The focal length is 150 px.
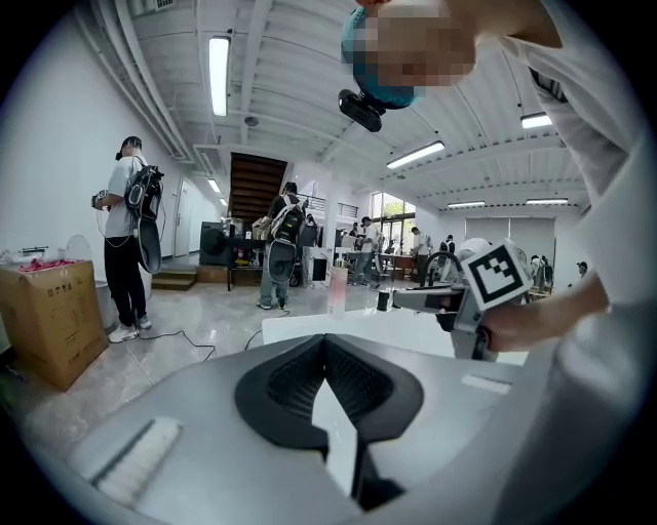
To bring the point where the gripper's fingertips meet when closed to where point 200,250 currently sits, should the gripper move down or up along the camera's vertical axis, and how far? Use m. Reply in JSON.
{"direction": "up", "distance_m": 0.252}

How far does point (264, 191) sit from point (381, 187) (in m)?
3.134

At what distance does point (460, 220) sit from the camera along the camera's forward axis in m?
4.151

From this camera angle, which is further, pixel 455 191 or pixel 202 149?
pixel 455 191

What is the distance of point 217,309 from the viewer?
5.179ft

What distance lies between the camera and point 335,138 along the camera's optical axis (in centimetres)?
215.5

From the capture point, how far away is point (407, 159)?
2267mm

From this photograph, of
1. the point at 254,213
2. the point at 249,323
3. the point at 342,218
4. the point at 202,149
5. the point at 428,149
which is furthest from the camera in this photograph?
the point at 342,218

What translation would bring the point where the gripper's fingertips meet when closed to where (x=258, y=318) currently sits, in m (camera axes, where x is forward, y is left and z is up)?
(1.452, 0.758, -0.582)

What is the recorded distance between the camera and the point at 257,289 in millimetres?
2501

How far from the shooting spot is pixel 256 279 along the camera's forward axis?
107.68 inches

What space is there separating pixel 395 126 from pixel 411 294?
9.635 feet

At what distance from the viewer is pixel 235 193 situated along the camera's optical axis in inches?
135.03

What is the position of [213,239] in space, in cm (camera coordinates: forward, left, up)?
(256.9, 218.0, 41.6)

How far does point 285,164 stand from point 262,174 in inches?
25.03

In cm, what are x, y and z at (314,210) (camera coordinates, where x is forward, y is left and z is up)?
(472.6, 36.8, 159.4)

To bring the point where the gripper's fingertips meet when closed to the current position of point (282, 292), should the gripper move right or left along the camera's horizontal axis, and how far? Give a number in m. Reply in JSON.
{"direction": "left", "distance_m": 0.554}

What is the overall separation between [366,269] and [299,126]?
9.603ft

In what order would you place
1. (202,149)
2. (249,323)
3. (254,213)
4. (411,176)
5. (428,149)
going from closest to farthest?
1. (249,323)
2. (428,149)
3. (202,149)
4. (411,176)
5. (254,213)

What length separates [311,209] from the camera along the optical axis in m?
4.732

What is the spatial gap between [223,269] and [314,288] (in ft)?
5.789

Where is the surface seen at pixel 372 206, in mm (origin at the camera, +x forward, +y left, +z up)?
(4766, -1496, 1781)

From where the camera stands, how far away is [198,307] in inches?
59.74

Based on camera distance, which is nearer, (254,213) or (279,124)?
(279,124)

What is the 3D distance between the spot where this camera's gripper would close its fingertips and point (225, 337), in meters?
1.476

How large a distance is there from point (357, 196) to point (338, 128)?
103.76 inches

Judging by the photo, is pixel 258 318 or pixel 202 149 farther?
pixel 202 149
